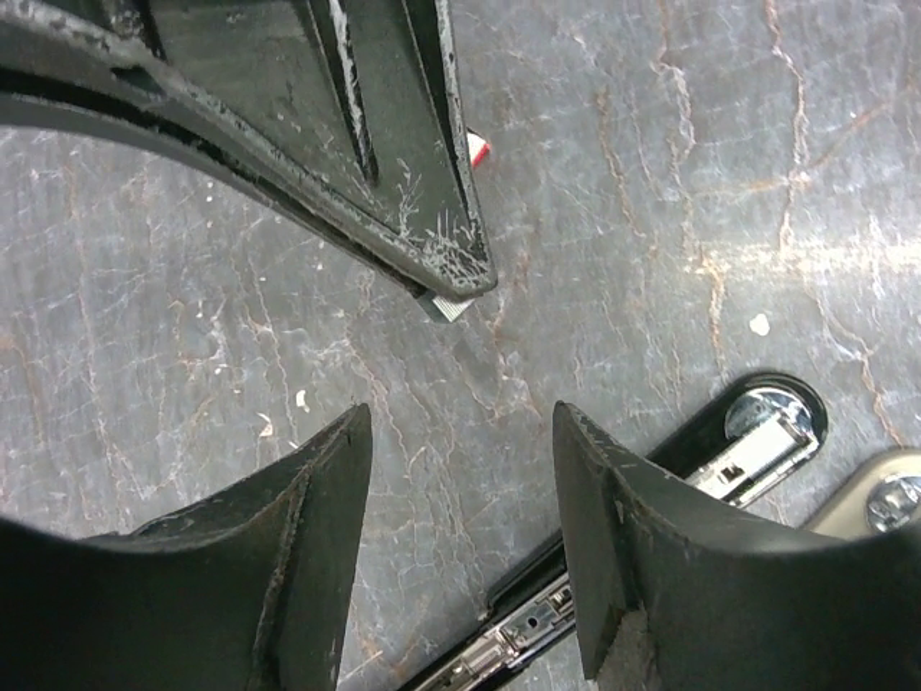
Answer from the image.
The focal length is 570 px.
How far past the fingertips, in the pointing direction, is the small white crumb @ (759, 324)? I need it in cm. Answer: 6.2 cm.
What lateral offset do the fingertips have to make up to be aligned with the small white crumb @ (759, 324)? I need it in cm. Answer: Right 11.2 cm.
